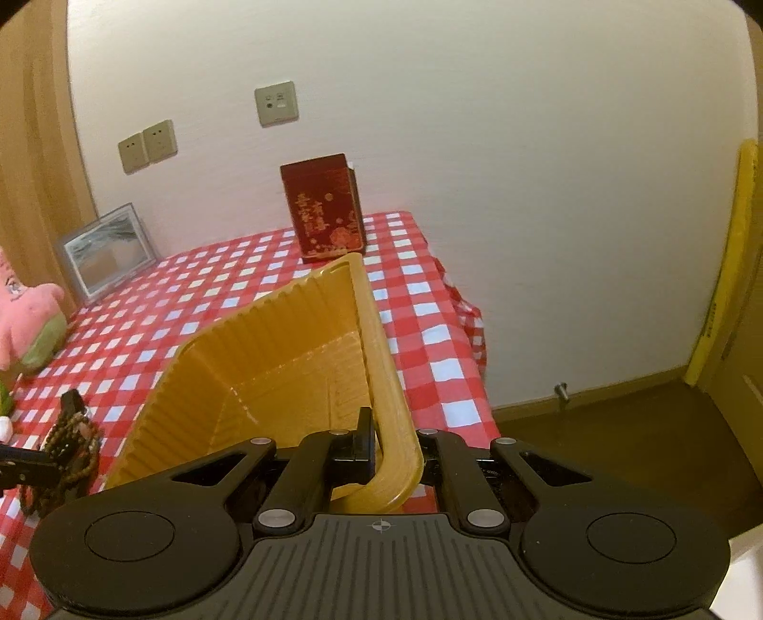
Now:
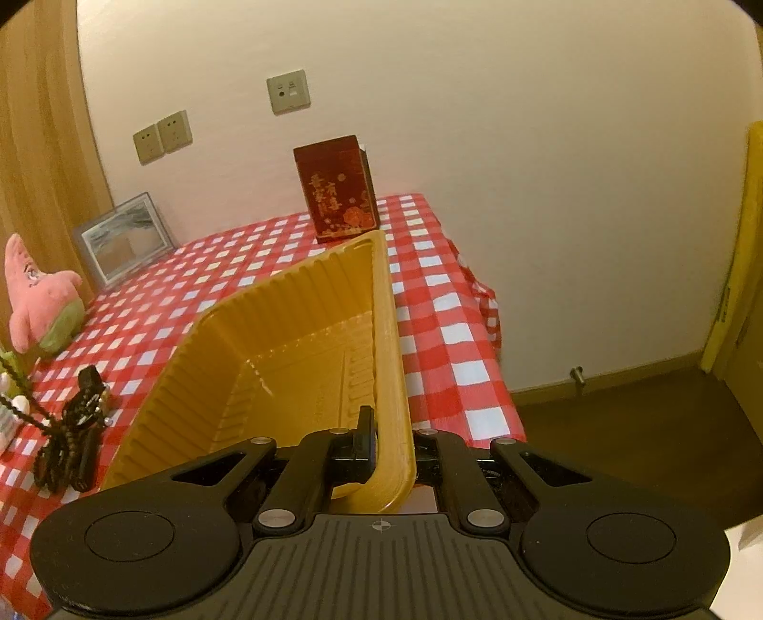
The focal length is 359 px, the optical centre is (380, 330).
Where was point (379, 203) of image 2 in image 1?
[366, 221]
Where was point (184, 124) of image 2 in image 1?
[170, 134]
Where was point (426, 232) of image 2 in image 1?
[413, 252]
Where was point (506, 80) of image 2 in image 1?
[498, 97]
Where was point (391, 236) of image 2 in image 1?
[378, 257]
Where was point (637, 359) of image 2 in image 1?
[622, 374]
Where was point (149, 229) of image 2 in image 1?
[131, 242]
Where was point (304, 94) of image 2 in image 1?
[293, 106]
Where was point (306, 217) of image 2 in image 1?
[292, 234]
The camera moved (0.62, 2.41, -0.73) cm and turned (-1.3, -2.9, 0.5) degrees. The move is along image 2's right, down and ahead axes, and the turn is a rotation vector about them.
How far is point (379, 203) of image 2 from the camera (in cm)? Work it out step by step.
Match in image 1: (366, 221)
Lens distortion: small
With the camera's turn undone = (366, 221) rotated by (1.3, 2.9, -0.5) degrees = (383, 212)
Disparity in y = 212 - 203 = 9 px, too small to triangulate
Depth ~ 72.0 cm
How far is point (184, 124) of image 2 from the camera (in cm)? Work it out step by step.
Match in image 1: (170, 134)
Lens distortion: too large to triangulate
Depth ~ 63.3 cm
